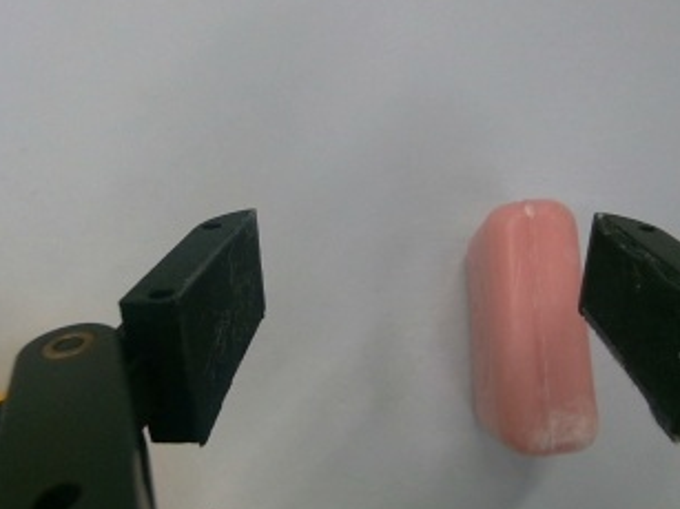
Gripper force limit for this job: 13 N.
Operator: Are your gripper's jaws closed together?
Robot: No, the jaws are spread apart.
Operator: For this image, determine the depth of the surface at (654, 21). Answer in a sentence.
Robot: The distance between the camera and the surface at (654, 21) comes out to 21.4 centimetres.
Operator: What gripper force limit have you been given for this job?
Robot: 13 N
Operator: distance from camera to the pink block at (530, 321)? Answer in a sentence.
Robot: Relative to the camera, the pink block at (530, 321) sits at a depth of 13.9 centimetres.
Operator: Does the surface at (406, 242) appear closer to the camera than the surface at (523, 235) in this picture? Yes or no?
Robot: no
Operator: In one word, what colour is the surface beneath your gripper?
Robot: Grey
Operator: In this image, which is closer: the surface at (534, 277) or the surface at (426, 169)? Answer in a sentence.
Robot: Depth-wise, of the surface at (534, 277) and the surface at (426, 169), the nearer is the surface at (534, 277).
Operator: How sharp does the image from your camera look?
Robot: Slightly soft and grainy
